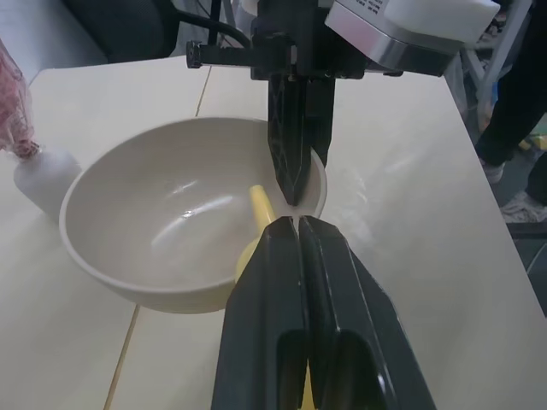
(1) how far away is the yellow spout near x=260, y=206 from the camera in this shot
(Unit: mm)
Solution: About 166 mm
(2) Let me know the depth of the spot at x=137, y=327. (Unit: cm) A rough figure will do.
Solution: About 32 cm
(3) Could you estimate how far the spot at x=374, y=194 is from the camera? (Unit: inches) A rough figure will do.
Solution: About 15 in
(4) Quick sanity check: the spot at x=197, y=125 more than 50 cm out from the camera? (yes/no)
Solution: No
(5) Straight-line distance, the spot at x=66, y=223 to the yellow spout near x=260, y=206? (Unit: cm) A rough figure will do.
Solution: About 9 cm
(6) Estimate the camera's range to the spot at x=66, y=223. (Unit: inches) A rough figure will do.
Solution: About 6 in
